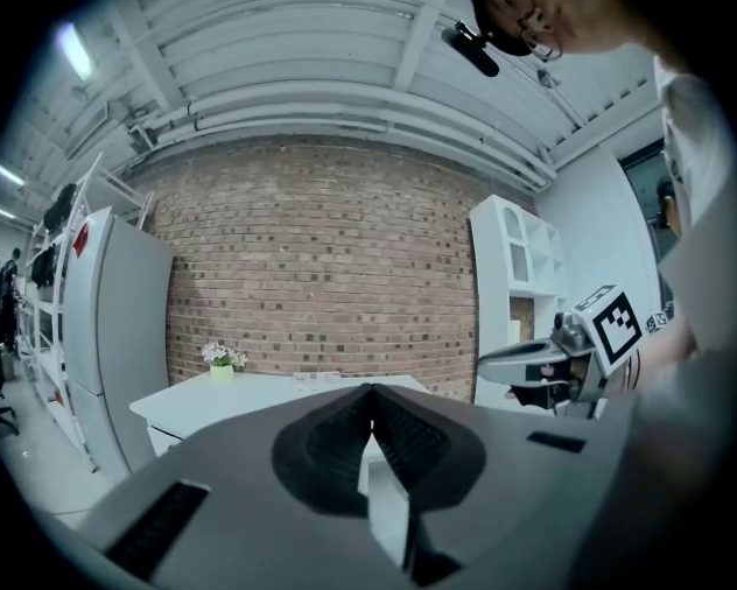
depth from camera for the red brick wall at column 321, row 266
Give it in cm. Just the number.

102.5

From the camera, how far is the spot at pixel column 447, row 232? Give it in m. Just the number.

1.218

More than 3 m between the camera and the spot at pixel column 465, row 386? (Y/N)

N

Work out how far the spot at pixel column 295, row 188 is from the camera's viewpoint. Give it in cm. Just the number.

104.7

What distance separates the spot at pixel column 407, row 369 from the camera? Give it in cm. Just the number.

105.2

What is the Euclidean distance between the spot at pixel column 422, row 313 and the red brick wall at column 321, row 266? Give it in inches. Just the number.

27.7

